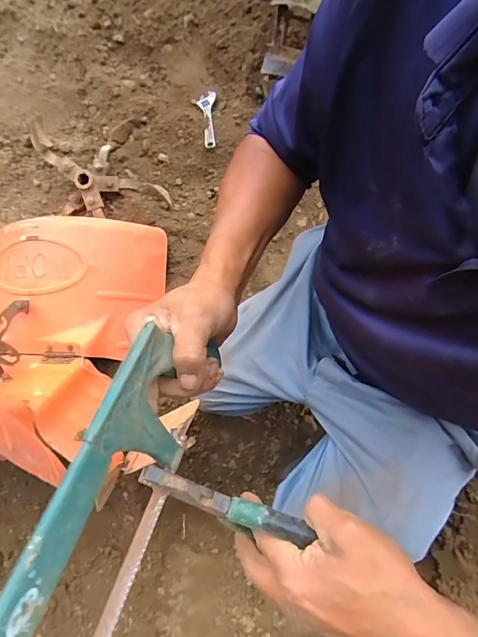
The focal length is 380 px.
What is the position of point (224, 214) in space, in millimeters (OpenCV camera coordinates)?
(-16, -111, 405)

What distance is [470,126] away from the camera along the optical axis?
8.51 inches

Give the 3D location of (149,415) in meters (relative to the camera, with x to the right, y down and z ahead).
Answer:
(-0.065, 0.071, 0.277)

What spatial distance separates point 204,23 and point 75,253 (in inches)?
26.69

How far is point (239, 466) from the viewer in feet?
2.761

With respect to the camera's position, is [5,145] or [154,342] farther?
[5,145]

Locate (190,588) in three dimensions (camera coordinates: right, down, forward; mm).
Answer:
(-102, 571, 801)

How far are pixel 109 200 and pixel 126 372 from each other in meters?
0.764

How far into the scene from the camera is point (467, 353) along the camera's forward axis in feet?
0.960

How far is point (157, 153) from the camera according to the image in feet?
2.938

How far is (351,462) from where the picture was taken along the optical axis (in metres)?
0.500

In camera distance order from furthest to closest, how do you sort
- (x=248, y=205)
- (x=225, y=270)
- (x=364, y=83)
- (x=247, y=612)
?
(x=247, y=612) > (x=248, y=205) > (x=225, y=270) > (x=364, y=83)

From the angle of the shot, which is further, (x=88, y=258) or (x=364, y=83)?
(x=88, y=258)

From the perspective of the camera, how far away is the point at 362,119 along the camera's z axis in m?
0.288

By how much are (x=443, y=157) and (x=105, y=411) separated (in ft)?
0.834

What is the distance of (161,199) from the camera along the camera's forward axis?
3.006 feet

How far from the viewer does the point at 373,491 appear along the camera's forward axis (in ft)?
1.517

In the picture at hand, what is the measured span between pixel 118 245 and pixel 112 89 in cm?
48.3

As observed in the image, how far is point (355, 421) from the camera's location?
527mm

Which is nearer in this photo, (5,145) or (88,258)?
(88,258)

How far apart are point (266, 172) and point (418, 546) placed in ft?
1.557

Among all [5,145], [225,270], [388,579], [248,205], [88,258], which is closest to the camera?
[388,579]

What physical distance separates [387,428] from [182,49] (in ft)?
3.372
